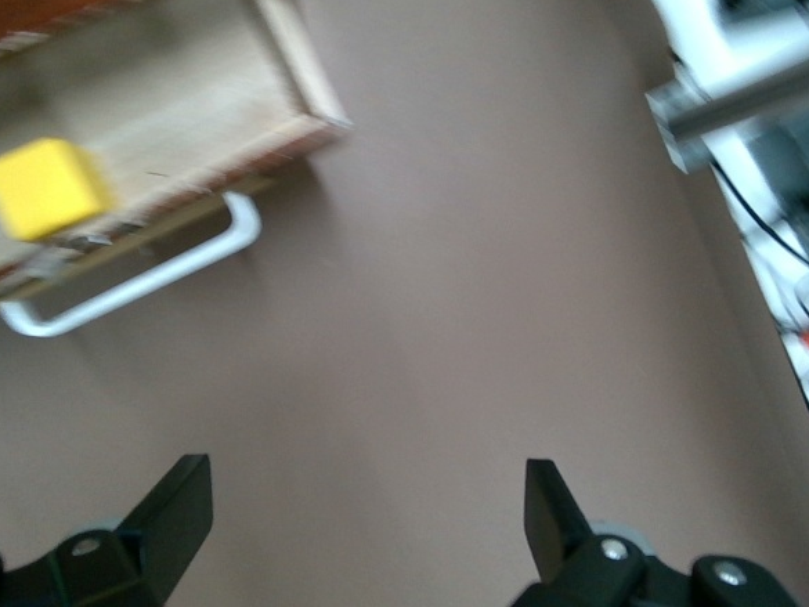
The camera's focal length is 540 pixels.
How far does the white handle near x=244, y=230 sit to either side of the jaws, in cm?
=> left 10.1 cm
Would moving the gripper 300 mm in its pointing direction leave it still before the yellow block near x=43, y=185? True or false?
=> false
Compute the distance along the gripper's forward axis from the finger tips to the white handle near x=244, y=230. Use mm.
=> about 215 mm
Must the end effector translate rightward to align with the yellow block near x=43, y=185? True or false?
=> false
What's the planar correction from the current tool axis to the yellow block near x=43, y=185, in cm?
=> left 21.3 cm, up 9.6 cm
